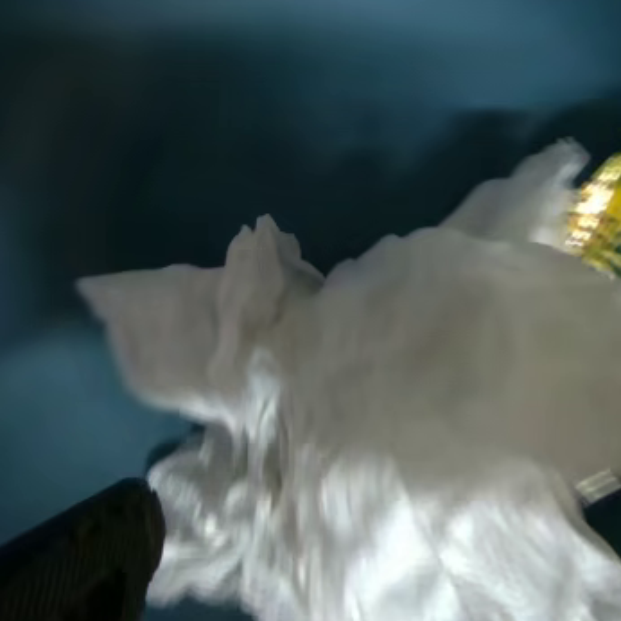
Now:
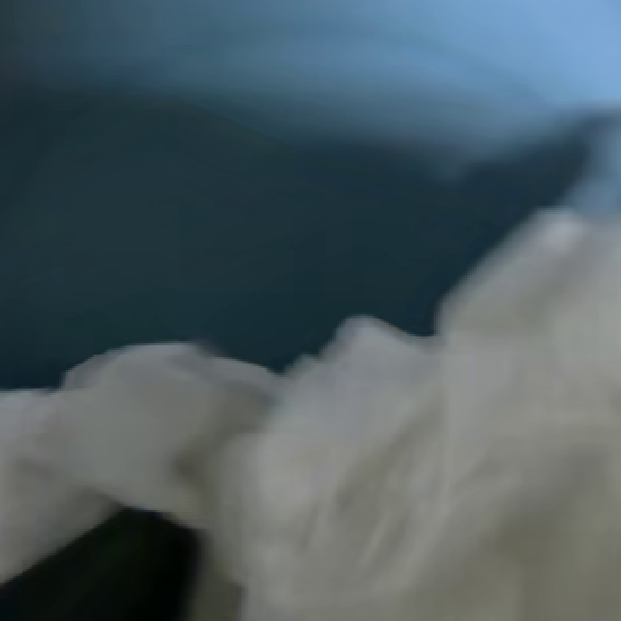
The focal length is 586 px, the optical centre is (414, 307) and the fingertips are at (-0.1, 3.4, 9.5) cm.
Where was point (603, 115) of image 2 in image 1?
[499, 103]
